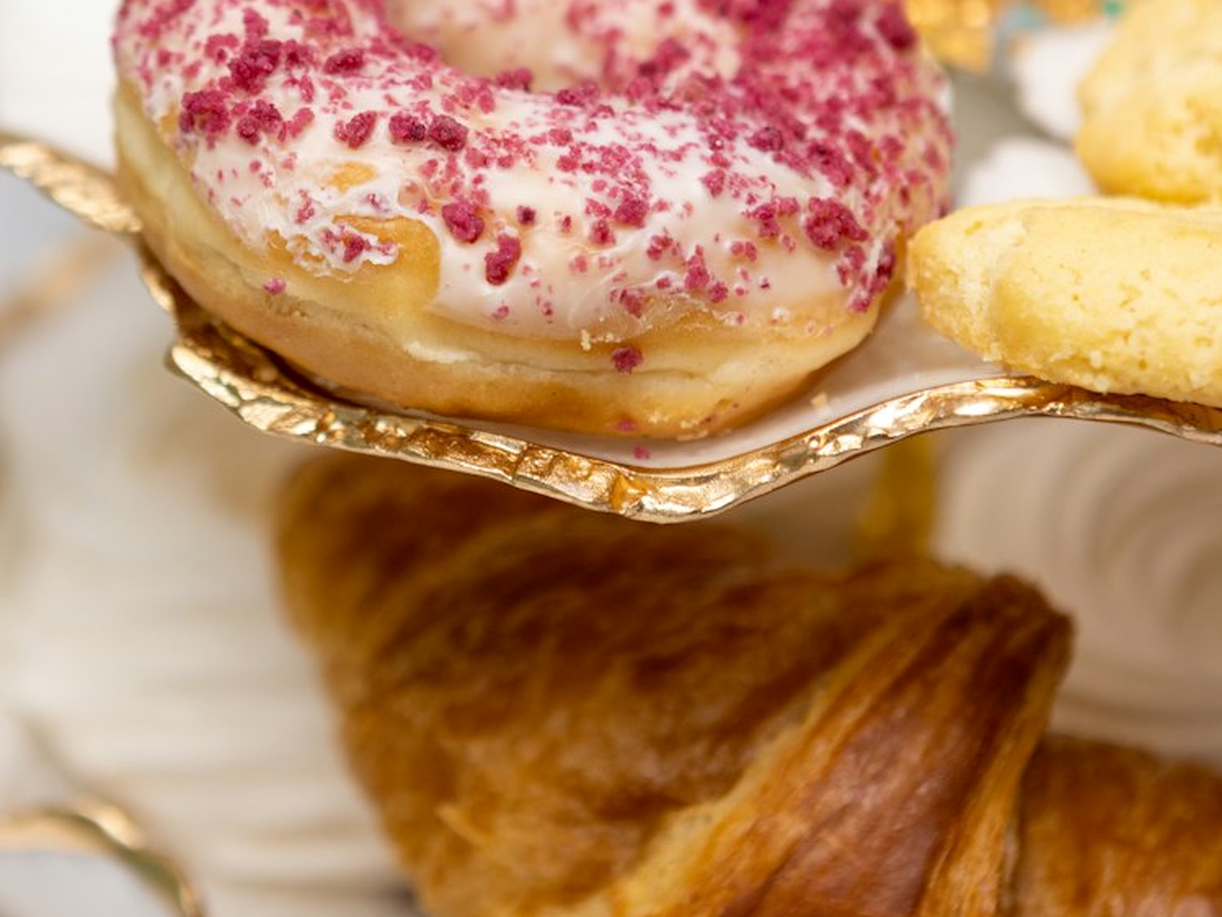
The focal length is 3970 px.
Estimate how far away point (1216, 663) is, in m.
0.476
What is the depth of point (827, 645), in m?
0.432
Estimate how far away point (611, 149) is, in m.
0.394
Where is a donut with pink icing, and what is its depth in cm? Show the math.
Position in the image: (526, 134)
Opposite edges: (116, 53), (937, 208)
Size in pixels = √((937 - 116)² + (208 - 53)²) = 836 px
Real size ≈ 8.4 cm
Distance = focal length · real size / size in pixels = 3970 · 8.4 / 836 = 39.9 cm
